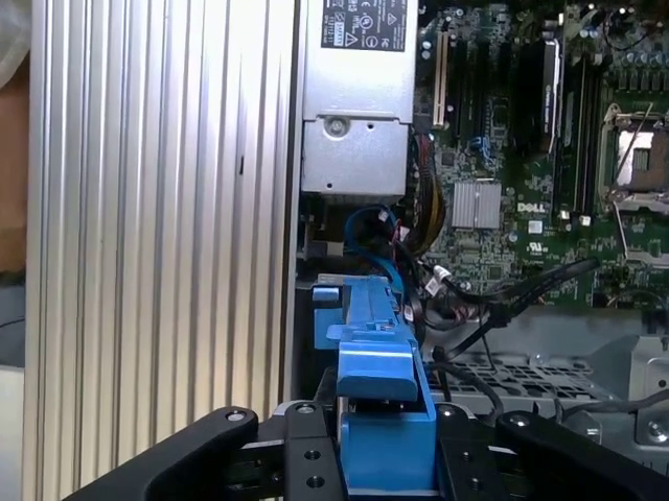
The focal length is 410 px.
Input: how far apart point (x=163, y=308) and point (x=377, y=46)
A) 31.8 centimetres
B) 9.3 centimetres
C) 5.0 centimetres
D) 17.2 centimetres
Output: A
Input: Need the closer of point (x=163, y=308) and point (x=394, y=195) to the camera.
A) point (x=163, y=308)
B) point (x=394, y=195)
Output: B
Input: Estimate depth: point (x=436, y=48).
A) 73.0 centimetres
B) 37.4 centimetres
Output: B
